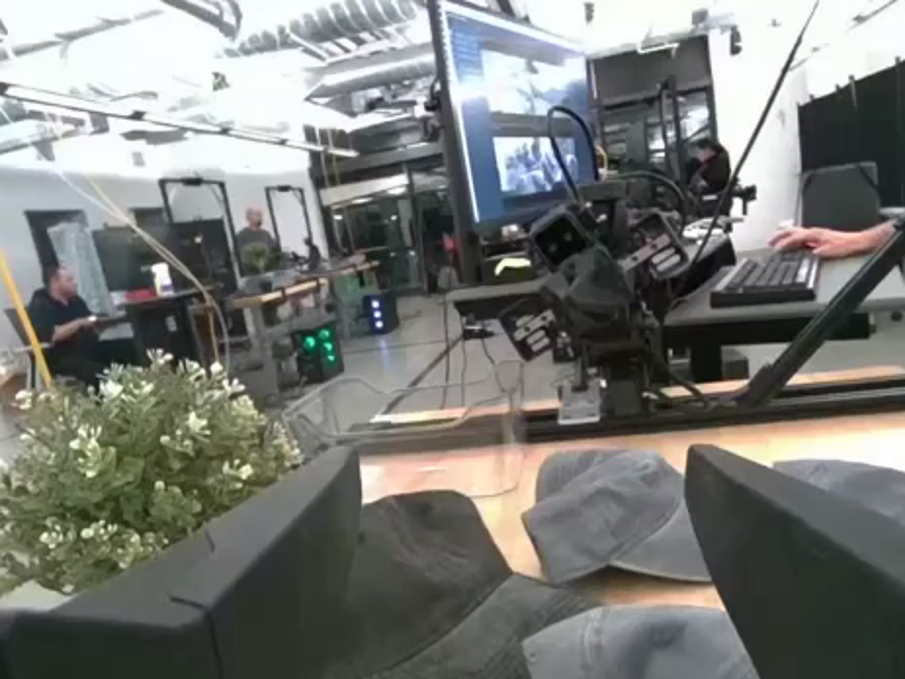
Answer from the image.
[request] To approach the hat seen at x=442, y=613 from the side facing the grey cap seen at x=630, y=652, do I come in from the left or right, in the camera view?
[reply] right
[request] Scanning sideways across the image, starting from which edge, right or left, would the grey cap seen at x=630, y=652 turn up later?
[reply] left
